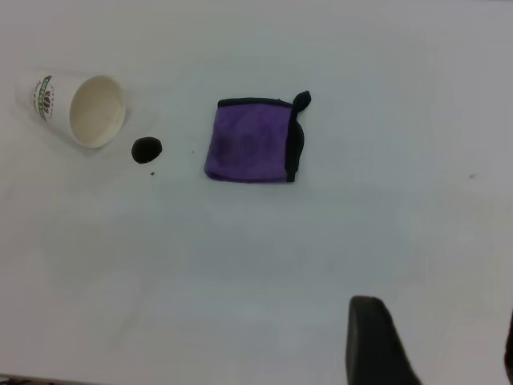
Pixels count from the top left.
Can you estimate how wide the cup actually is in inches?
3.0 inches

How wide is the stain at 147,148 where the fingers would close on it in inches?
1.5 inches

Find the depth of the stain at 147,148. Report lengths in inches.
24.1 inches

